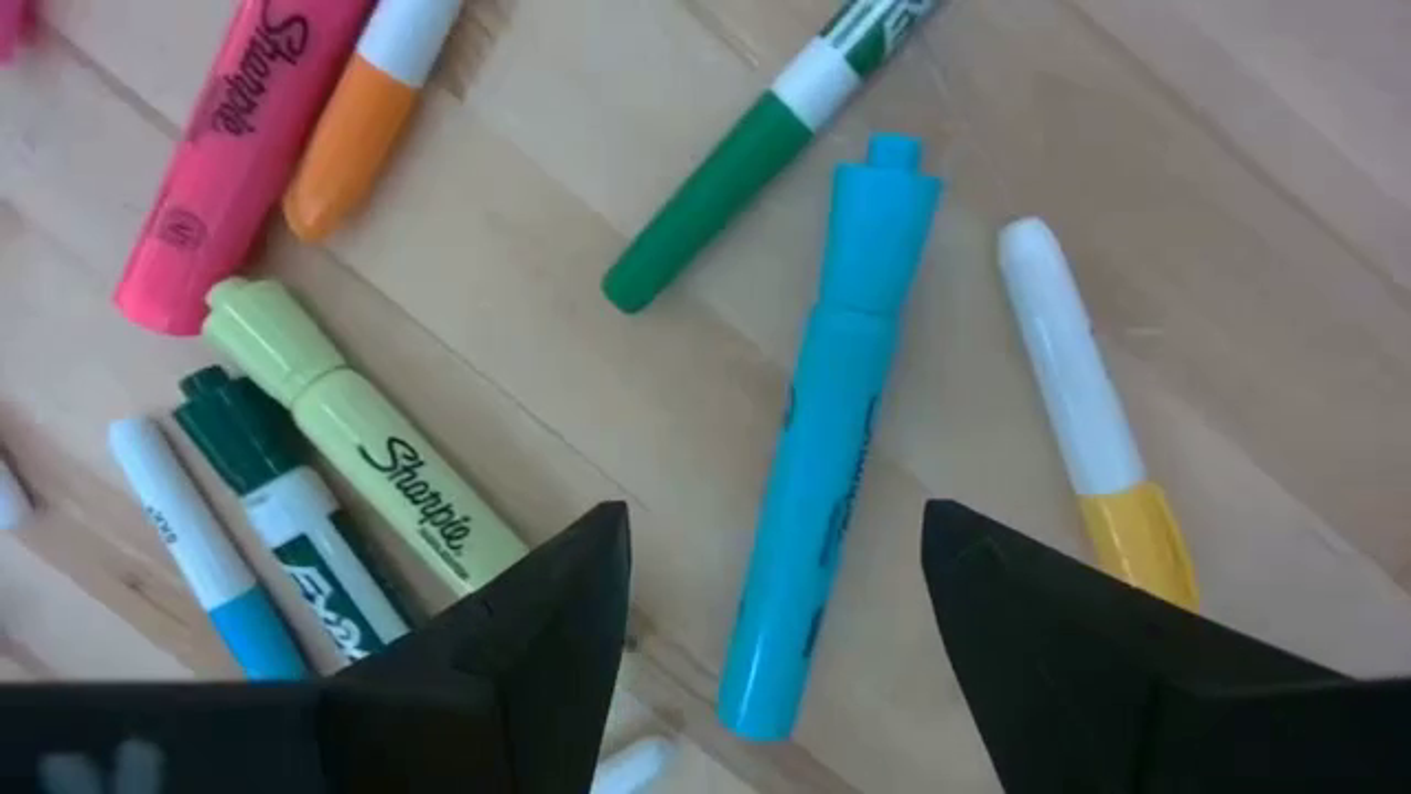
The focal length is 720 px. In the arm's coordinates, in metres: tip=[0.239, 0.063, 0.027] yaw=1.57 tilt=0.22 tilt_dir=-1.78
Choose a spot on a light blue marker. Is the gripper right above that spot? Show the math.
Light blue marker: at (827, 442)
Spot straight below the gripper: (794, 460)
Offset right in the picture ≈ 0.006 m
Offset up in the picture ≈ 0.004 m
Picture right, in the arm's axes = (cos(yaw), sin(yaw)) = (cos(1.57), sin(1.57)) = (0.001, 1.000)
Picture up, in the arm's axes = (-sin(yaw), cos(yaw)) = (-1.000, 0.001)
Move = offset right · picture right + offset up · picture up = 0.006 · (0.001, 1.000) + 0.004 · (-1.000, 0.001) = (-0.004, 0.006) m
New position = tip + move = (0.239, 0.063) + (-0.004, 0.006) = (0.235, 0.069) m
Length of the move = √((-0.004)² + 0.006²) = 0.007 m
Lined up (within 0.02 m)? 0.007 < 0.02, so yes
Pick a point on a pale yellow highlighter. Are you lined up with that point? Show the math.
Pale yellow highlighter: at (362, 431)
Spot straight below the gripper: (794, 460)
Offset right in the picture ≈ -0.090 m
Offset up in the picture ≈ -0.001 m
Picture right, in the arm's axes = (cos(yaw), sin(yaw)) = (cos(1.57), sin(1.57)) = (0.001, 1.000)
Picture up, in the arm's axes = (-sin(yaw), cos(yaw)) = (-1.000, 0.001)
Move = offset right · picture right + offset up · picture up = -0.090 · (0.001, 1.000) + (-0.001) · (-1.000, 0.001) = (0.001, -0.090) m
New position = tip + move = (0.239, 0.063) + (0.001, -0.090) = (0.240, -0.027) m
Length of the move = √(0.001² + (-0.090)²) = 0.090 m
Lined up (within 0.02 m)? 0.090 ≥ 0.02, so no
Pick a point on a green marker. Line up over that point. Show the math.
Green marker: at (750, 179)
Spot straight below the gripper: (794, 460)
Offset right in the picture ≈ -0.011 m
Offset up in the picture ≈ 0.050 m
Picture right, in the arm's axes = (cos(yaw), sin(yaw)) = (cos(1.57), sin(1.57)) = (0.001, 1.000)
Picture up, in the arm's axes = (-sin(yaw), cos(yaw)) = (-1.000, 0.001)
Move = offset right · picture right + offset up · picture up = -0.011 · (0.001, 1.000) + 0.050 · (-1.000, 0.001) = (-0.050, -0.011) m
New position = tip + move = (0.239, 0.063) + (-0.050, -0.011) = (0.189, 0.052) m
Length of the move = √((-0.050)² + (-0.011)²) = 0.051 m
Lined up before the move (within 0.02 m)? 0.051 ≥ 0.02, so no
